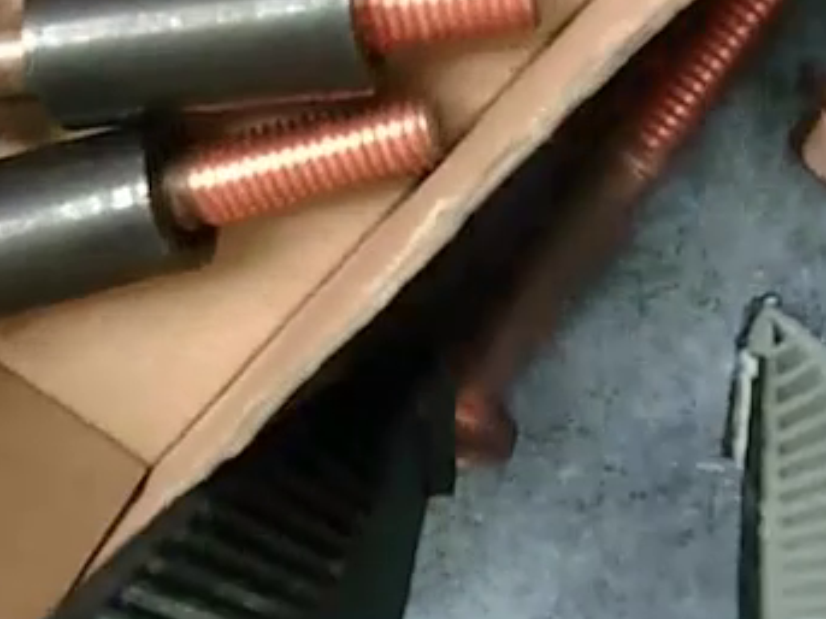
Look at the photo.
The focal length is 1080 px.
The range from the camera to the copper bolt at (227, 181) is 114 mm.
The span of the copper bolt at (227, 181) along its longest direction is 29 mm.
